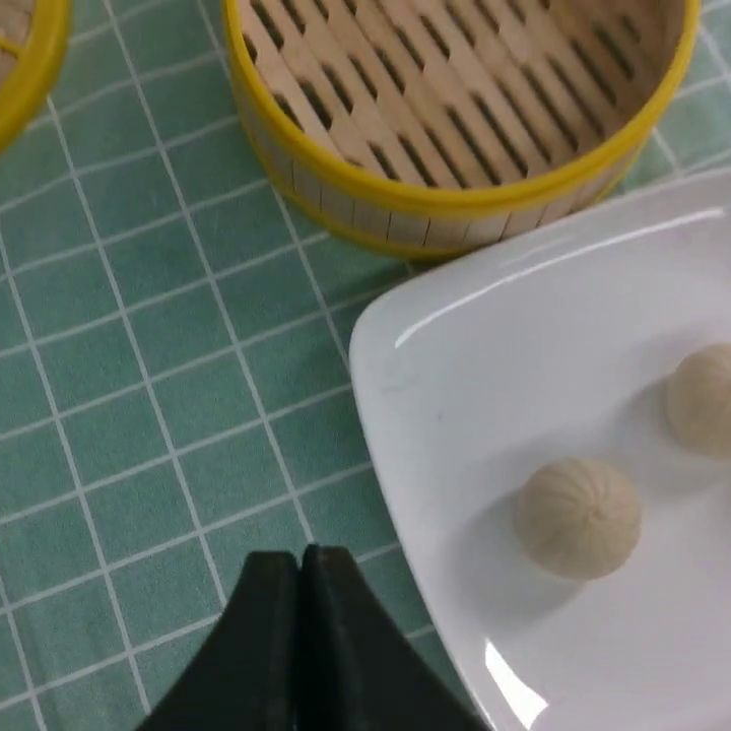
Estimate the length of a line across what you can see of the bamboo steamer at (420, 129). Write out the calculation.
Physical size ≈ 18.6 cm
Endpoints: (245, 129), (651, 129)
Size in pixels = 651 - 245 = 406 px
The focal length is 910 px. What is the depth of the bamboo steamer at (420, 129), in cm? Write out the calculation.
Depth = focal length · physical size / size in pixels = 910 · 18.6 / 406 = 41.7 cm
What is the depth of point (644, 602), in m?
0.409
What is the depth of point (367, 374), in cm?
43.0
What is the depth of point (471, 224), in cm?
41.8
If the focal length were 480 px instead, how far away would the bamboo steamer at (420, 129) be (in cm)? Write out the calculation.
Depth = focal length · physical size / size in pixels = 480 · 18.6 / 406 = 22.0 cm
